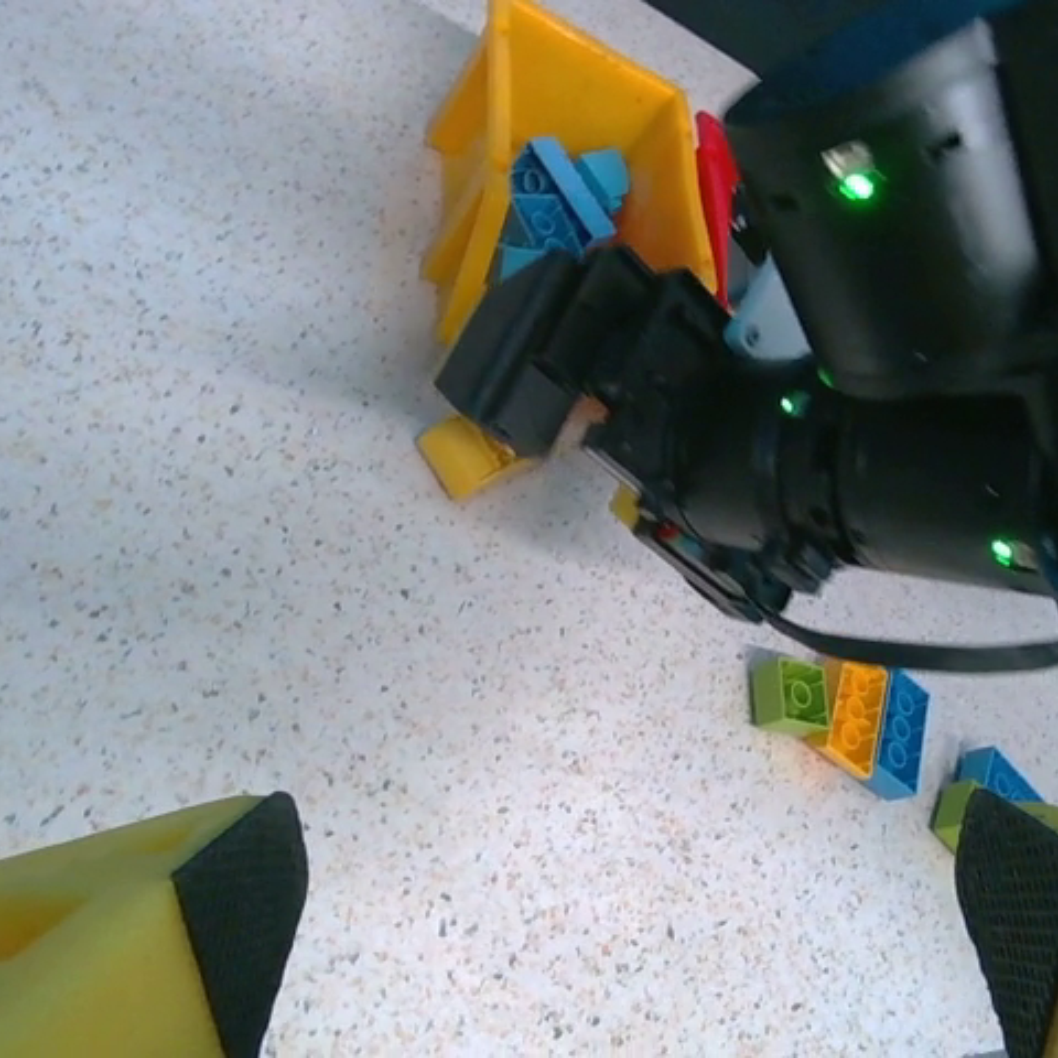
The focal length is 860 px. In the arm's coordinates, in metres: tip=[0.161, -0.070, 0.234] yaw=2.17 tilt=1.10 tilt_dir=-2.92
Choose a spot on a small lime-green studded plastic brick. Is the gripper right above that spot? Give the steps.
Small lime-green studded plastic brick: at (790, 688)
Where the gripper would land: (195, 937)
Error right in the image ≈ 0.237 m
Error up in the image ≈ 0.119 m
Image right, in the arm's axes = (cos(yaw), sin(yaw)) = (cos(2.17), sin(2.17)) = (-0.564, 0.826)
Image up, in the arm's axes = (-sin(yaw), cos(yaw)) = (-0.826, -0.564)
Move = error right × image right + error up × image up = 0.237 × (-0.564, 0.826) + 0.119 × (-0.826, -0.564) = (-0.232, 0.129) m
Target = tip + move = (0.161, -0.070) + (-0.232, 0.129) = (-0.071, 0.059) m
Length of the move = √((-0.232)² + 0.129²) = 0.265 m
Lined up (within 0.02 m)? 0.265 ≥ 0.02, so no
